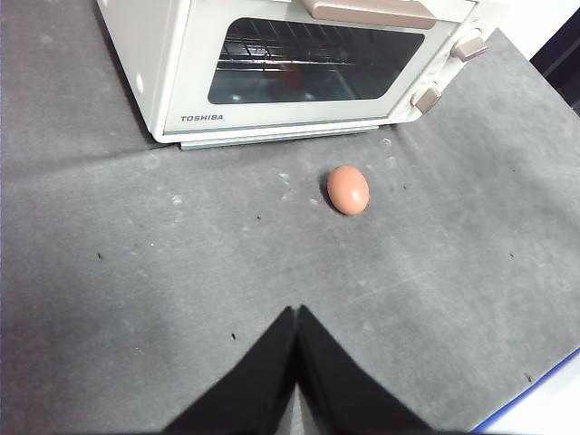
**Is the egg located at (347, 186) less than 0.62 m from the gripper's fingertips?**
Yes.

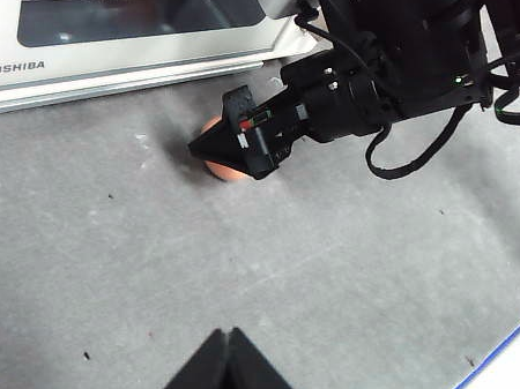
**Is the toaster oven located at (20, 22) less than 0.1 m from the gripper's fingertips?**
No.

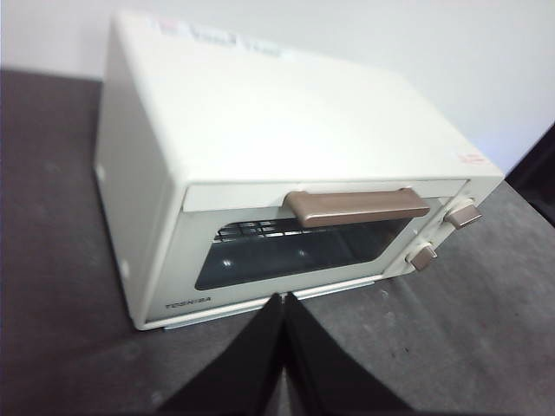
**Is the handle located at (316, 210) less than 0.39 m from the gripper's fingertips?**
Yes.

